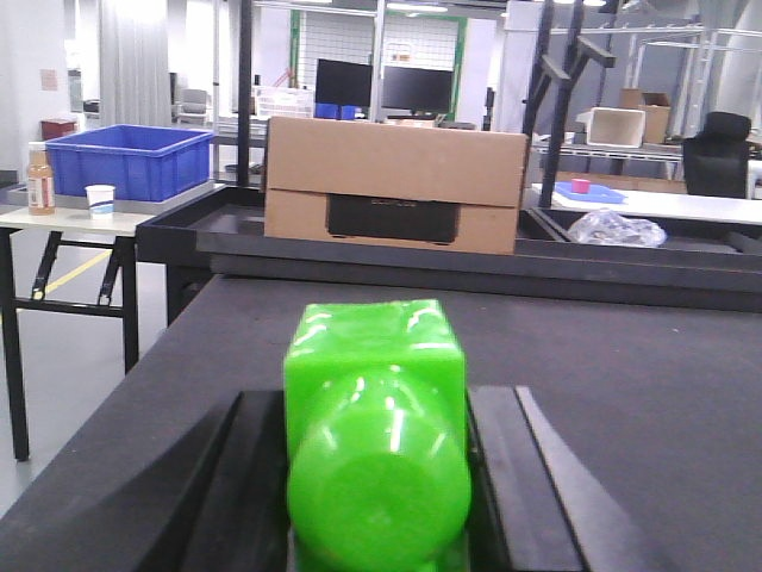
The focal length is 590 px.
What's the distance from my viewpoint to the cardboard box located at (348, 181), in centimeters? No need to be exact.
103

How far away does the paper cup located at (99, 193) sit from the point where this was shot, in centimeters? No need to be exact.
150

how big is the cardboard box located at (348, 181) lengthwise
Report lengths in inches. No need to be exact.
17

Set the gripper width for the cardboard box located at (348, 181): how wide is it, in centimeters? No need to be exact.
21

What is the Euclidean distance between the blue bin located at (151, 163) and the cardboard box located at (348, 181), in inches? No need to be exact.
30

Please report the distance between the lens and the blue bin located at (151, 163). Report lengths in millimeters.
1571

